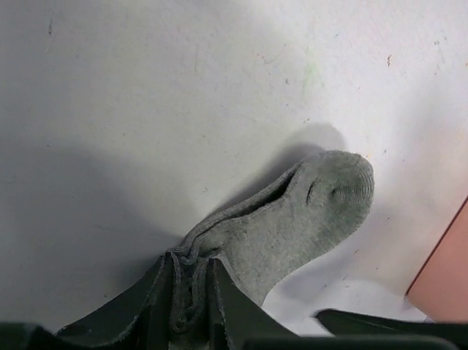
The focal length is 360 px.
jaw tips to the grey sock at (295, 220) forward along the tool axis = 4 centimetres.
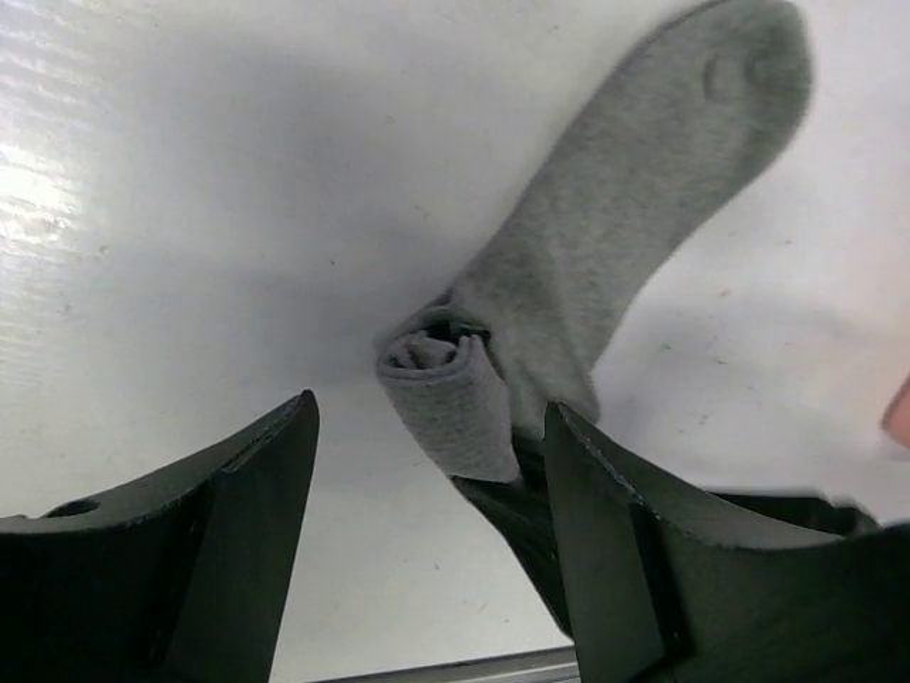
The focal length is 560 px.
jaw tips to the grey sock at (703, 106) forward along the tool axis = 13 centimetres.
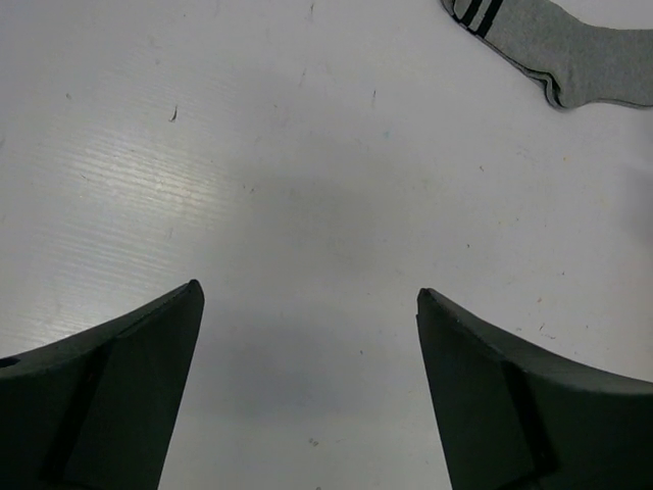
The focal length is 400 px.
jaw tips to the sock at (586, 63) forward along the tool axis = 34 centimetres.
